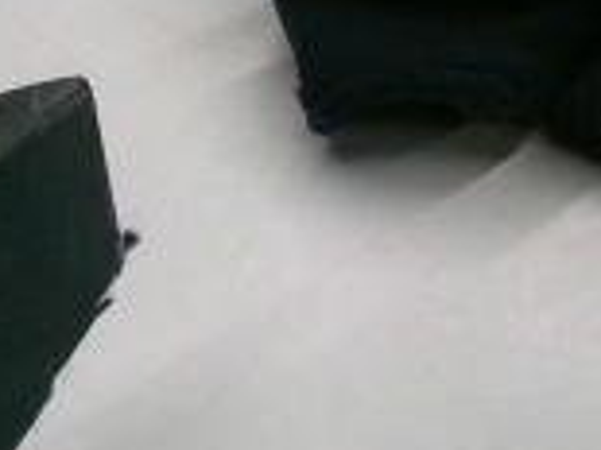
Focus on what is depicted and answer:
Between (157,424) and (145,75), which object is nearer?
(157,424)

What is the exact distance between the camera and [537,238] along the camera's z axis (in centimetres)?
18.2

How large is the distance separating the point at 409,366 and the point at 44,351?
8.7 cm

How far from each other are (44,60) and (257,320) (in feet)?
0.402

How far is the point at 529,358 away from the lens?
0.157 metres

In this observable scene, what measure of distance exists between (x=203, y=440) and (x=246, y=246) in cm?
4.8

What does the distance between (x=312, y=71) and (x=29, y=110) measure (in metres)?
0.119

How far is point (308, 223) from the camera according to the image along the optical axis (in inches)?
7.54

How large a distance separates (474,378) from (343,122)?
8.8 cm

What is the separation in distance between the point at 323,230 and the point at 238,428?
2.05 inches

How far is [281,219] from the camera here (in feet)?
0.633

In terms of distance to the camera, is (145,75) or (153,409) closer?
(153,409)

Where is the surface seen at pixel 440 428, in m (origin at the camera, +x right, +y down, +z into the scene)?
(0.025, 0.036, 0.148)

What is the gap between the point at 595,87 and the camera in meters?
0.197

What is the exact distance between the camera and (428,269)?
0.581ft

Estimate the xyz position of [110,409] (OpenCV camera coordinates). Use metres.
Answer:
(-0.032, 0.032, 0.158)

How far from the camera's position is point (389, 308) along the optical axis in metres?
0.170

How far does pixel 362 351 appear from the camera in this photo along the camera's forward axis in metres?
0.162

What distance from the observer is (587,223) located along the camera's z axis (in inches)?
7.26

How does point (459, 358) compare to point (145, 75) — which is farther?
point (145, 75)

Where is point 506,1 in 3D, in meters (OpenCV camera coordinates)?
(0.052, -0.056, 0.203)
